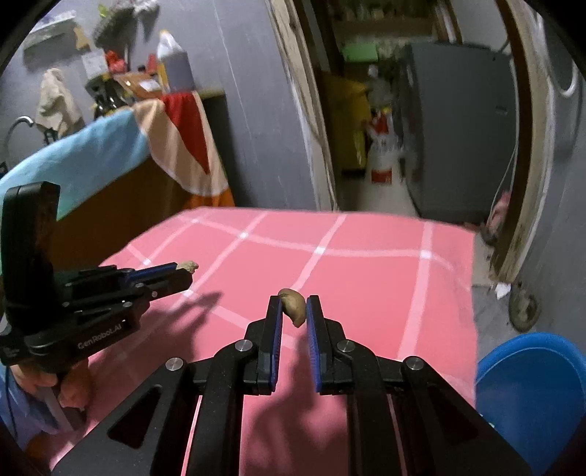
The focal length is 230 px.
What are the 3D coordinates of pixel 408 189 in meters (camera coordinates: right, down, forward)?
(0.717, -0.330, 1.206)

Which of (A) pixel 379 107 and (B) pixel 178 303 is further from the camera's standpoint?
(A) pixel 379 107

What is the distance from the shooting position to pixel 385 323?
0.133 meters

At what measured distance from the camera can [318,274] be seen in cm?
20.3

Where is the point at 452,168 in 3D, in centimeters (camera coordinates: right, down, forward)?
(68.5, -32.1, 73.1)

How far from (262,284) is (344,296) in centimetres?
8.0

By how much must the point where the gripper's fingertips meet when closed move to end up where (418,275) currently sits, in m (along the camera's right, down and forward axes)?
(0.097, -0.012, 0.024)

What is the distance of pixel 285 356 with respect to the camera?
0.143m

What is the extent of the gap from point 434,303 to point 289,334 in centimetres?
10.8

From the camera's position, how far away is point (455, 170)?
0.732 meters

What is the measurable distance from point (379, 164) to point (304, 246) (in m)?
1.337

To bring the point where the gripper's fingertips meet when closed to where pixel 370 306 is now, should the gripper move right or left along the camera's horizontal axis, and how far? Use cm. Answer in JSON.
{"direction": "right", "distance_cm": 5.7}

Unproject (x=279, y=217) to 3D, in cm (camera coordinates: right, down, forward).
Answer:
(-1.4, -3.6, 30.1)

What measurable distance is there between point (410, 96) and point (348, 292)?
1.035 meters

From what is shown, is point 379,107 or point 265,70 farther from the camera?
point 379,107

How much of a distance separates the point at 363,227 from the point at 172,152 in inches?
16.56

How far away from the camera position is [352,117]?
124.4 cm

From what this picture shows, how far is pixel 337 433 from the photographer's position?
0.284 ft

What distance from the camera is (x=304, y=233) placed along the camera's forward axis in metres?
0.262

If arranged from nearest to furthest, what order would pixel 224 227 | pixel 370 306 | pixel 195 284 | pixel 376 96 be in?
1. pixel 370 306
2. pixel 195 284
3. pixel 224 227
4. pixel 376 96

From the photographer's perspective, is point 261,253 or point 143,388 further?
point 261,253

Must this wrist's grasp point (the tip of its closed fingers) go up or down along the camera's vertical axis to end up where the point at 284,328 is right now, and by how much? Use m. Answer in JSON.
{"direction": "down", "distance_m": 0.028}

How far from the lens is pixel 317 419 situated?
0.098 m

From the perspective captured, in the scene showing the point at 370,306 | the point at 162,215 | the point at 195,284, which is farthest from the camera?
the point at 162,215

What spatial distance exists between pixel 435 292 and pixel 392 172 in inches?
56.28

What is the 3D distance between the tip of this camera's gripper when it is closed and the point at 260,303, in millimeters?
70

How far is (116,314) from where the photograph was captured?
9.7cm
